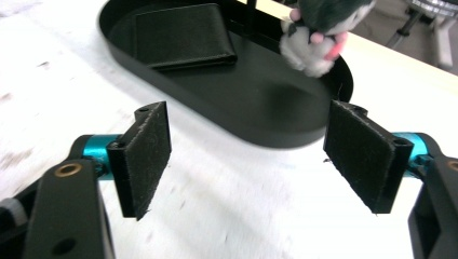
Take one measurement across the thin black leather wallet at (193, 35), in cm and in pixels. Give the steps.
Physical size ≈ 10.7 cm
Endpoints: (134, 41), (227, 33)
Size in the image = √((227 − 134)² + (41 − 33)²) = 93 px
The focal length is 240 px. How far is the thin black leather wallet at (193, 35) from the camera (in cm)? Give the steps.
Distance = focal length × physical size / size in the image = 240 × 10.7 / 93 = 27.6 cm
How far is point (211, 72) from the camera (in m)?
0.261
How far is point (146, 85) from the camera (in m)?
0.247
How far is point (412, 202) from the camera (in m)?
0.199
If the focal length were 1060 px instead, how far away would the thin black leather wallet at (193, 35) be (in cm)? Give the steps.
Distance = focal length × physical size / size in the image = 1060 × 10.7 / 93 = 122.0 cm
